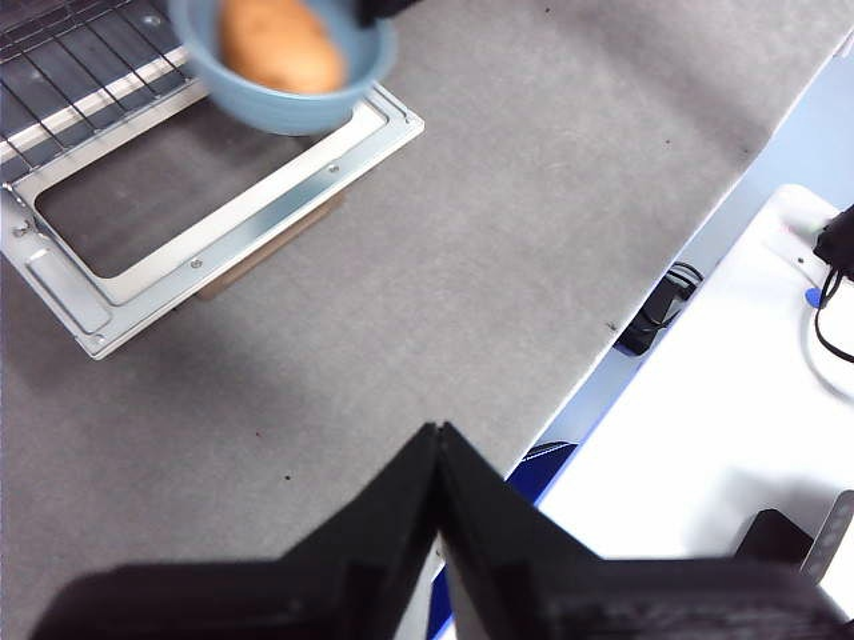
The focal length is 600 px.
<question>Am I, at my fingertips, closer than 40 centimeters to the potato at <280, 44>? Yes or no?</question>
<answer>yes</answer>
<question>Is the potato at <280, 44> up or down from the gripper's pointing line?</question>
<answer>up</answer>
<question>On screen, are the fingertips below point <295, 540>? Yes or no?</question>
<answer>no</answer>
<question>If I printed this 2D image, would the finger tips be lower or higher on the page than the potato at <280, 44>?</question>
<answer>lower</answer>
